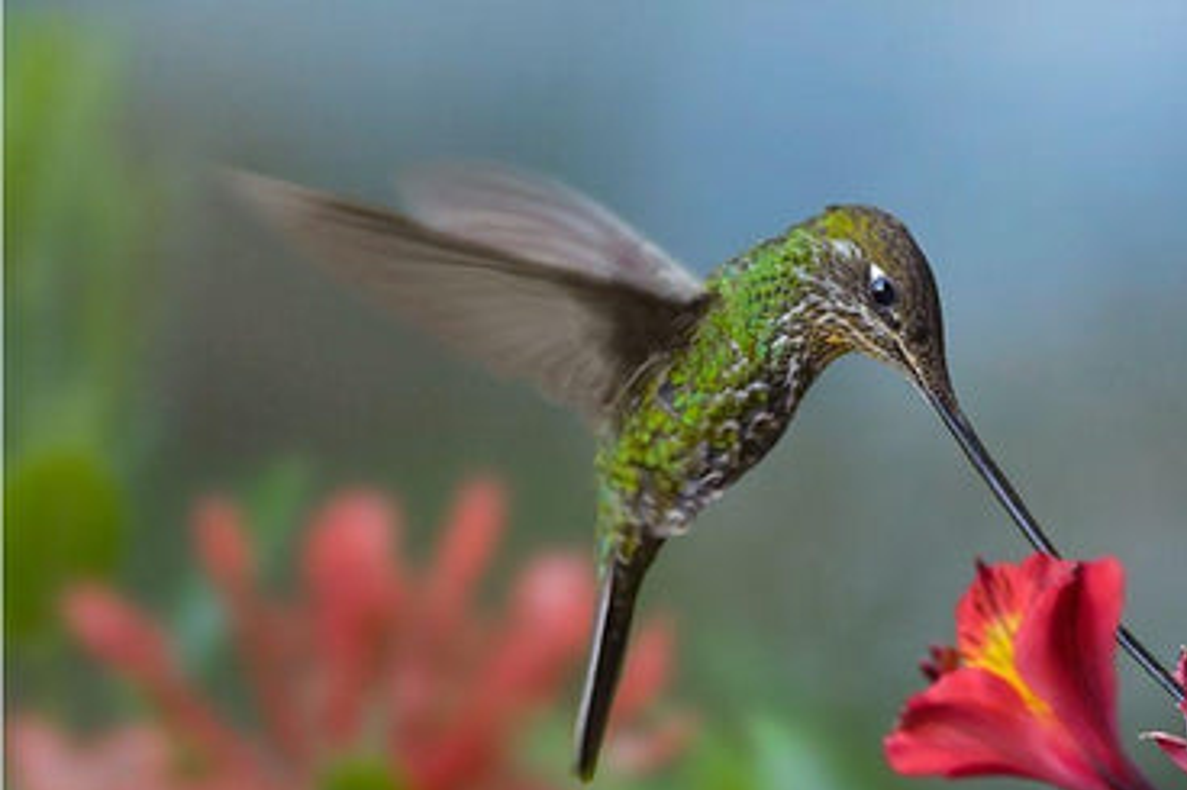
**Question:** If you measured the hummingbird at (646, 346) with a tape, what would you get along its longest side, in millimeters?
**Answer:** 197 millimeters

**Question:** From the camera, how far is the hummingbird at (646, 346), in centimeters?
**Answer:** 61.6 centimeters

